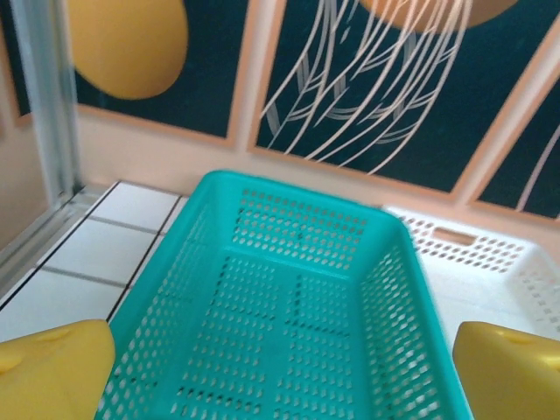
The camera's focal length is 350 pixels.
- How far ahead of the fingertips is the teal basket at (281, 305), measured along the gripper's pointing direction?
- 10.0 in
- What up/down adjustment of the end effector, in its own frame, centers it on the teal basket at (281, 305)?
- down 8.4 in
